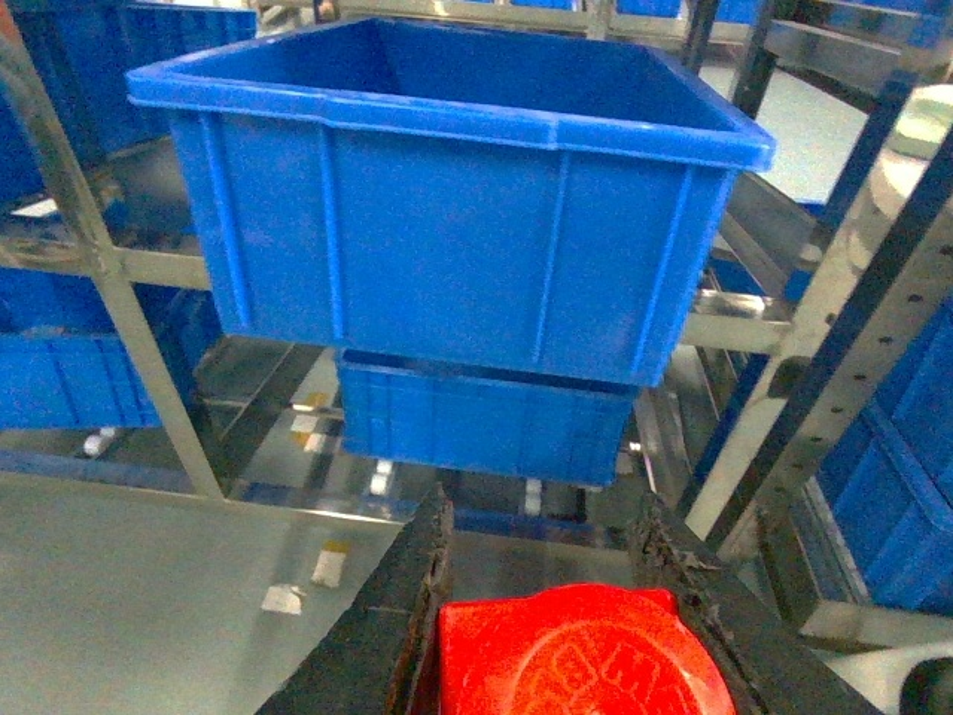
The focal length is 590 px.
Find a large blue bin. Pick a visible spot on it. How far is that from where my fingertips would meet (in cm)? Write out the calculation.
Where the fingertips would meet: at (538, 504), depth: about 10.1 cm
Large blue bin: at (448, 209), depth: about 34.5 cm
Forward = object depth - fingertip depth = 34.5 - 10.1 = 24.4 cm
Right of the fingertips: about -3.0 cm
Down from the fingertips: about -11.7 cm
Total distance = sqrt(forward^2 + right^2 + down^2) = sqrt(24.4^2 + (-3.0)^2 + (-11.7)^2) = 27.2 cm
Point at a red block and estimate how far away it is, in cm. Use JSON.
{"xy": [572, 656], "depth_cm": 6.5}
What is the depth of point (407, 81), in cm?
74.5
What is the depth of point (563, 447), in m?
0.872
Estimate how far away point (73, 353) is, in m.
0.846
